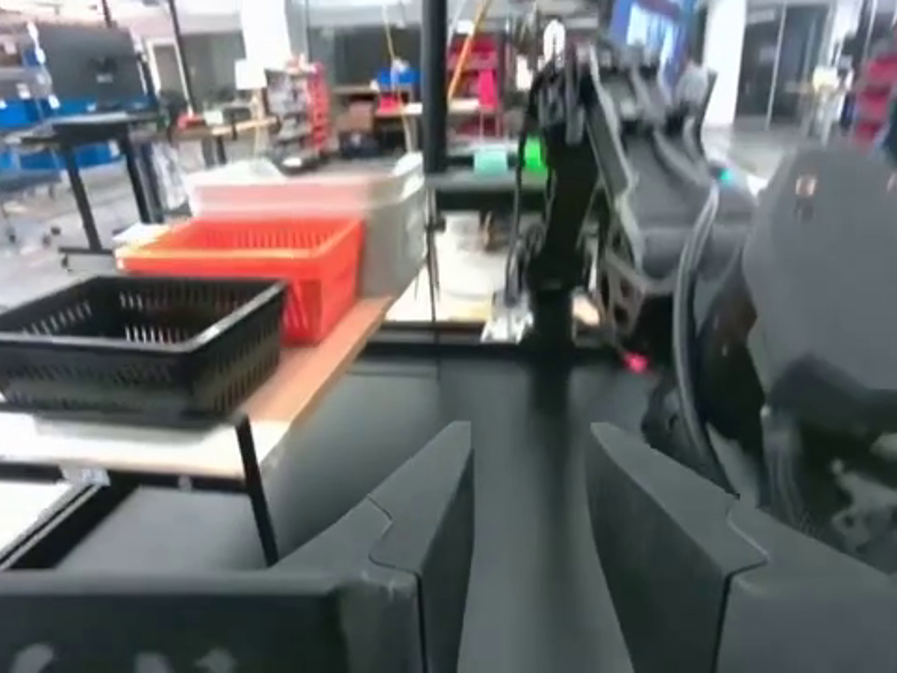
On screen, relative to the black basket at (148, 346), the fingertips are lower.
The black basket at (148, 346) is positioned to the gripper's left.
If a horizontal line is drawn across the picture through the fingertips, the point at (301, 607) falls below it.
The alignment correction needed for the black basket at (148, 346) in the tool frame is 18 cm to the left and 5 cm down.
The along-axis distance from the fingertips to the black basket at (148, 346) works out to 19 cm.
